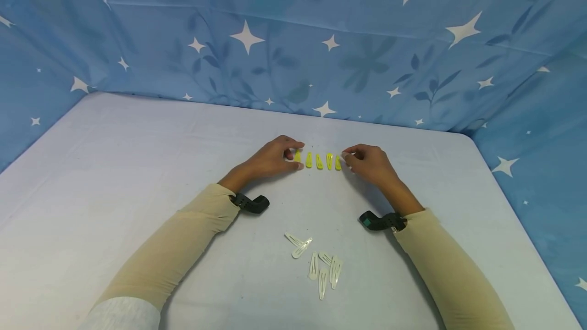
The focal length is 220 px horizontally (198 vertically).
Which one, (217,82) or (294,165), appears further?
(217,82)

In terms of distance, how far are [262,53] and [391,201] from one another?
39.5 centimetres

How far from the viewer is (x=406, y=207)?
353 millimetres

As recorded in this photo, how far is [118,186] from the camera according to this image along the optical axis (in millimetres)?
390

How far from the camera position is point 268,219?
392 millimetres

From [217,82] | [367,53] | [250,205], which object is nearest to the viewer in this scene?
[250,205]

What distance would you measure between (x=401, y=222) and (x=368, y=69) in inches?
13.14

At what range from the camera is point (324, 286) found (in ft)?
1.094

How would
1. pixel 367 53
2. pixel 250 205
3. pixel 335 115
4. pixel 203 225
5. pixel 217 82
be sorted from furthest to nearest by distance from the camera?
1. pixel 335 115
2. pixel 217 82
3. pixel 367 53
4. pixel 250 205
5. pixel 203 225

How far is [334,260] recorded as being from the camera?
14.02 inches

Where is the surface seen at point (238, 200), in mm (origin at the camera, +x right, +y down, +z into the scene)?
(-86, 67, 366)

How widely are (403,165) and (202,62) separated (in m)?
0.521

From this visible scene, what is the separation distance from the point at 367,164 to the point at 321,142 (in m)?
0.151

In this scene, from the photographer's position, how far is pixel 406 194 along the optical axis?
360mm

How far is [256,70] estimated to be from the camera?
463mm

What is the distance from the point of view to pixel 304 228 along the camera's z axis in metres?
0.387

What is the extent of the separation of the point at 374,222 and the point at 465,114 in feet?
1.318

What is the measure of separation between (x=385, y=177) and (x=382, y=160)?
0.135 feet

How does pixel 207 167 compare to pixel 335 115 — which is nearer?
pixel 207 167

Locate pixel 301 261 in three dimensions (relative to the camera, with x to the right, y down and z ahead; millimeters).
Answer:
(19, 175, 352)

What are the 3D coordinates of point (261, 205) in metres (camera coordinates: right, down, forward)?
(-0.051, 0.081, 0.385)

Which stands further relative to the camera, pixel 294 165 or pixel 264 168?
pixel 294 165

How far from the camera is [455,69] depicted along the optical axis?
1.437 ft
